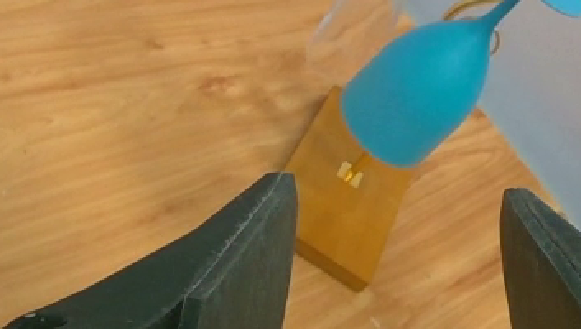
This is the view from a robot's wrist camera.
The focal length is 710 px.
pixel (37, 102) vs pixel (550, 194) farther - Pixel (550, 194)
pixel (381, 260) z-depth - 69.6 cm
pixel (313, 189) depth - 68.4 cm
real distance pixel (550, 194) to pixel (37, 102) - 65.8 cm
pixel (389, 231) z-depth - 69.3 cm
